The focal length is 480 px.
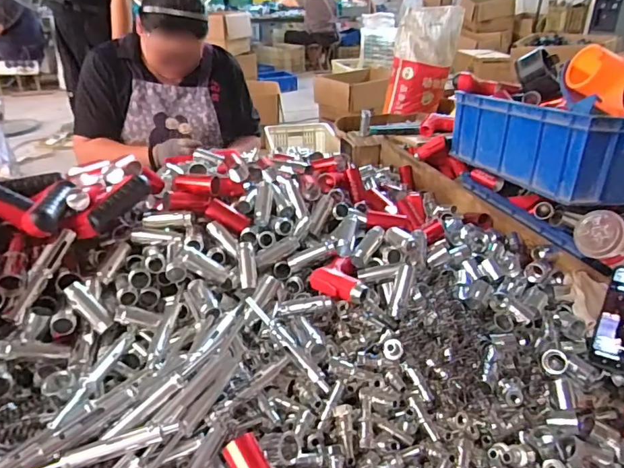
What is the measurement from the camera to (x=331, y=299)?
0.619 meters

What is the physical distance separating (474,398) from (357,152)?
2.987 ft

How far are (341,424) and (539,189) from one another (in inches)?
21.72

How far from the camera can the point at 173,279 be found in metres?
0.631

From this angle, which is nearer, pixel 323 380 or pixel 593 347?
pixel 323 380

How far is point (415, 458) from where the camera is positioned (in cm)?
49.4

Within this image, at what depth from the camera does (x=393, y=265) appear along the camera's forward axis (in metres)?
0.645

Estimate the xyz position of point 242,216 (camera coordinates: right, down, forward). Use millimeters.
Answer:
(-104, -26, 728)

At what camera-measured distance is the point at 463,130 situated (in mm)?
1022

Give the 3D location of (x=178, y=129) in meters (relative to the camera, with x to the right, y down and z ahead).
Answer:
(-0.400, -0.317, 1.481)

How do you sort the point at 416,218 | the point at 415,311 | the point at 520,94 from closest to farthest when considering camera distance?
the point at 415,311, the point at 416,218, the point at 520,94

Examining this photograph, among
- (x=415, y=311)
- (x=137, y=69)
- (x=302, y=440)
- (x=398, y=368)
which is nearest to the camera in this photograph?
(x=302, y=440)

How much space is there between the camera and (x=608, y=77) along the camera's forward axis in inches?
28.08

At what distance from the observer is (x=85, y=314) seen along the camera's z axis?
1.958 ft

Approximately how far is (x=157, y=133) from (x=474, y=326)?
44.63 inches

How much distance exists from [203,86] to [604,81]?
1.151m

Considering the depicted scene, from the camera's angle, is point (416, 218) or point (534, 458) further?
point (416, 218)

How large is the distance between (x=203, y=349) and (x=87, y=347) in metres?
0.162

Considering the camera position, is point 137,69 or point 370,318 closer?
point 370,318

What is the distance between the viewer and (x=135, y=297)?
0.625m

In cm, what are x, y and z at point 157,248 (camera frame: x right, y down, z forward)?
(-21.9, 2.0, 69.8)

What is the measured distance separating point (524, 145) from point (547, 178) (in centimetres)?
8.8

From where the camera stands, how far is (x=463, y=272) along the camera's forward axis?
66.4 cm
